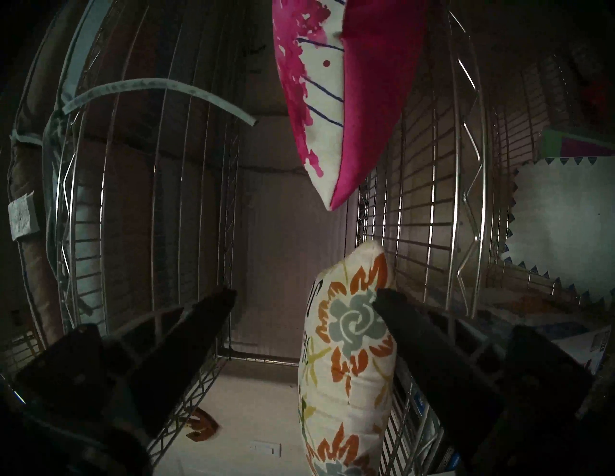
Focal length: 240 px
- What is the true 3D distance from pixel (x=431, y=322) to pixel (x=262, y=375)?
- Measured point to point, pixel (x=431, y=322) and pixel (x=262, y=375) are 771 mm apart.
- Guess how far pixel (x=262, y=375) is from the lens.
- In this image, the depth of pixel (x=262, y=375) is roughly 706 mm.
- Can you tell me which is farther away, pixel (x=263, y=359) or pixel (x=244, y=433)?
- Of pixel (x=263, y=359) and pixel (x=244, y=433), the more remote from the camera is pixel (x=244, y=433).
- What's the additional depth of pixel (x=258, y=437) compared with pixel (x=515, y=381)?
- Measured from the camera, pixel (x=258, y=437) sits behind pixel (x=515, y=381) by 671 mm.
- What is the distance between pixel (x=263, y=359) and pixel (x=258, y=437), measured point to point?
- The straight-line distance between pixel (x=263, y=359) and pixel (x=258, y=437) is 380 mm.
